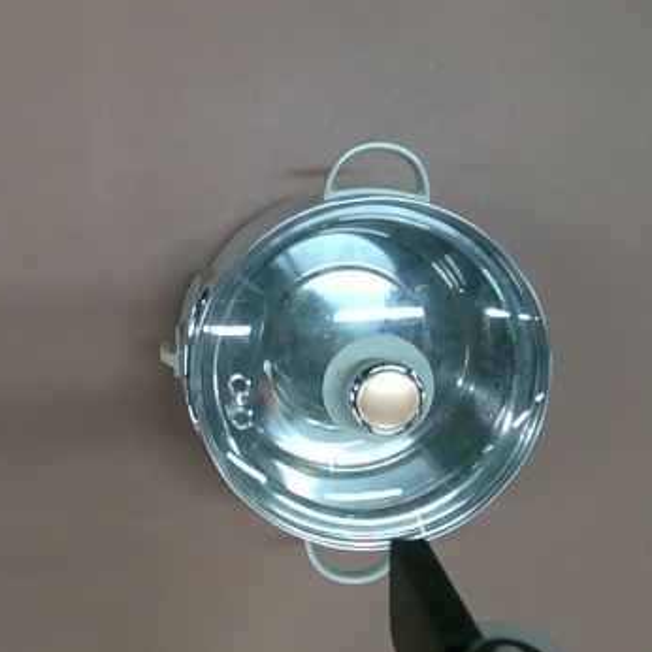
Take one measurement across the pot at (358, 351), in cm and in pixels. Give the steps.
Physical span ≈ 24.1 cm
Edge pixels: (230, 486), (499, 247)
Apparent span = √((499 - 230)² + (486 - 247)²) = 360 px
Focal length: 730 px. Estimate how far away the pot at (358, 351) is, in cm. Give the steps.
Distance = focal length × physical span / apparent span = 730 × 24.1 / 360 = 48.9 cm
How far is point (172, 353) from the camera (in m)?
0.553
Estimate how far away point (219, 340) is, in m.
0.513
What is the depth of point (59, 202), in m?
0.605
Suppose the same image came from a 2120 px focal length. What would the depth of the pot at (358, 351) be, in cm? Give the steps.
Distance = focal length × physical span / apparent span = 2120 × 24.1 / 360 = 141.9 cm
